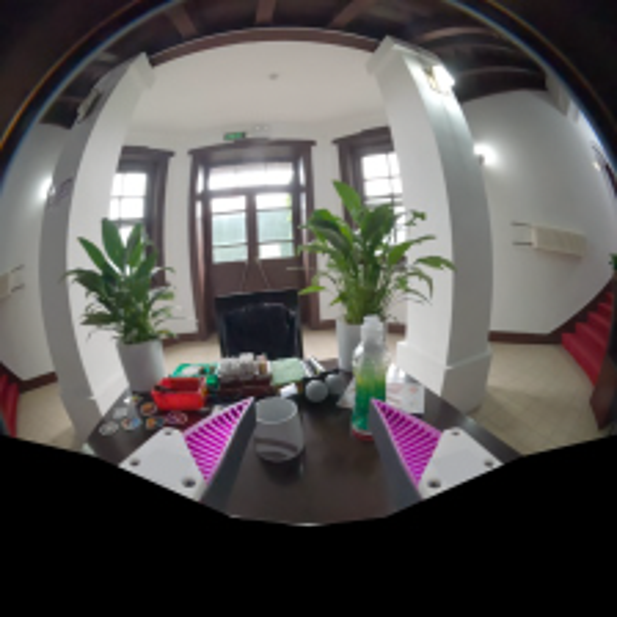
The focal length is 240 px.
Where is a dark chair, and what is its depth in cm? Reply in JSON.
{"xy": [260, 329], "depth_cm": 106.2}
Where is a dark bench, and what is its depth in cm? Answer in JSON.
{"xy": [331, 491], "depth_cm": 27.8}
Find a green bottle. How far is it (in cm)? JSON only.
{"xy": [362, 403], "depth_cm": 39.8}
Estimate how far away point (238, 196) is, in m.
3.400
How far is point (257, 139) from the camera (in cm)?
291.9
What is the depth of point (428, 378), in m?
1.266
